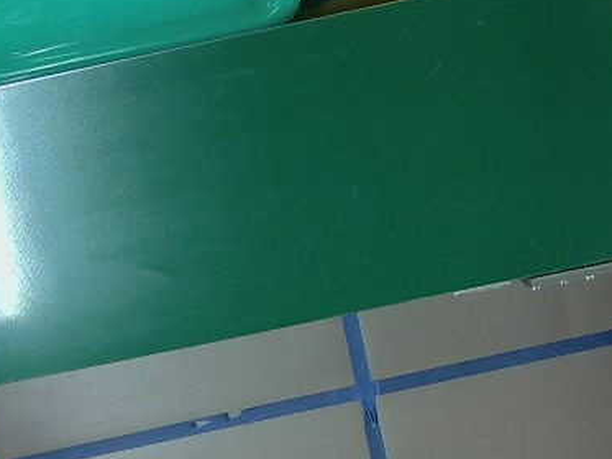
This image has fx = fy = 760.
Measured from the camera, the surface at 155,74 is 0.38 m away.
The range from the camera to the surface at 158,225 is 0.39 m.
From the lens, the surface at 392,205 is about 0.39 m away.
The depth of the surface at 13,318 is 0.40 m.
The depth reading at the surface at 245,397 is 0.48 m.
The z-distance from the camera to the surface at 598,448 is 0.49 m.
